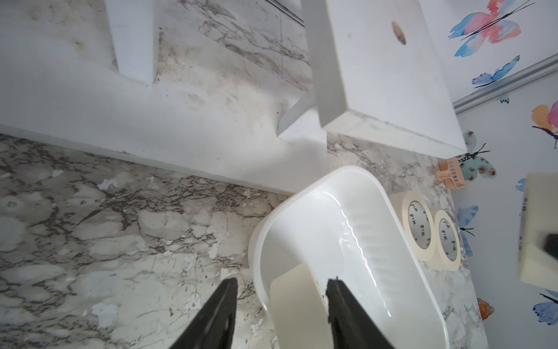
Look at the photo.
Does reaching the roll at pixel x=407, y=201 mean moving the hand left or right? right
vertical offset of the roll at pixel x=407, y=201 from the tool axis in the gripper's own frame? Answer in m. 0.108 down
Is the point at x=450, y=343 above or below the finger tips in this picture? below
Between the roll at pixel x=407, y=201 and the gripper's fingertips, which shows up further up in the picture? the roll at pixel x=407, y=201
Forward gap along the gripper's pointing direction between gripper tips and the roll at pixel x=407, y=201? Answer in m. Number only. 0.237
